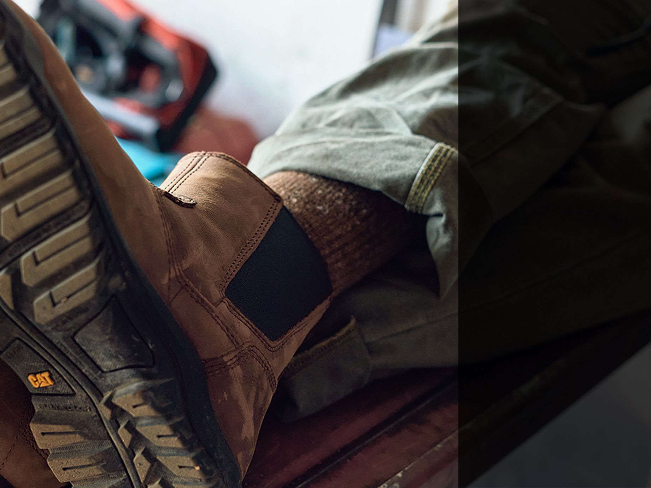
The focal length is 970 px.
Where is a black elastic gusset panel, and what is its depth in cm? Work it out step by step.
Position in the image: (281, 278)
Opposite edges: (263, 334), (298, 225)
Size in the image = √((298 − 263)² + (334 − 225)²) = 114 px
Actual size ≈ 7.4 cm
Depth = focal length × actual size / size in the image = 970 × 7.4 / 114 = 63.0 cm
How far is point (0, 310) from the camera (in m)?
0.519
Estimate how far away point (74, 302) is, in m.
0.516
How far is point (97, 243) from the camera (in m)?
0.517
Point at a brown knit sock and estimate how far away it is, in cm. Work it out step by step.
Position in the image: (344, 227)
Opposite edges: (282, 171), (385, 262)
Size in the image = √((385 − 282)² + (262 − 171)²) = 137 px
Actual size ≈ 9.6 cm
Depth = focal length × actual size / size in the image = 970 × 9.6 / 137 = 68.0 cm
